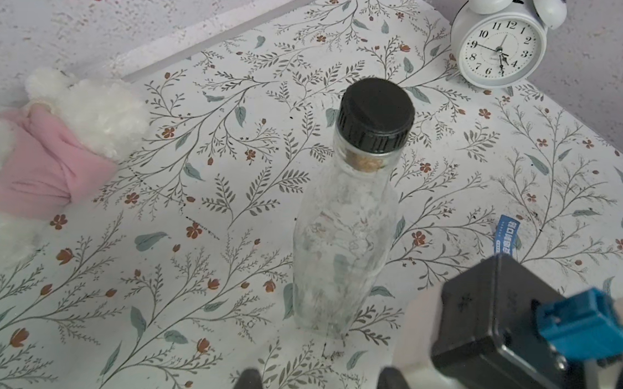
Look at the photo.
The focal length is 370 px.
### The surface at (531, 77) and the surface at (81, 385): distance? Answer in cm. No need to be exact. Use a full sentence.
Measured point to point, the surface at (531, 77) and the surface at (81, 385) are 68 cm apart.

### Could you estimate how far the surface at (530, 216) is from the camera? Answer in cm. No need to be exact. Use a full sentence.
The camera is separated from the surface at (530, 216) by 41 cm.

### By what amount is the surface at (102, 259) deeper than the surface at (380, 180)? Answer in cm. No need to be exact. Use a full sentence.
From the viewpoint, the surface at (102, 259) is farther than the surface at (380, 180) by approximately 22 cm.

### Along the camera's viewing axis, how much farther is the surface at (81, 385) than the surface at (315, 222)? Answer in cm. No need to be exact. Use a full sentence.
The extra depth of the surface at (81, 385) over the surface at (315, 222) is 13 cm.

### What's the as-the-crow-flies distance from the surface at (530, 216) to the surface at (380, 180)? Answer in cm. No need to be exact. Use a full sentence.
As the crow flies, the surface at (530, 216) to the surface at (380, 180) is 33 cm.

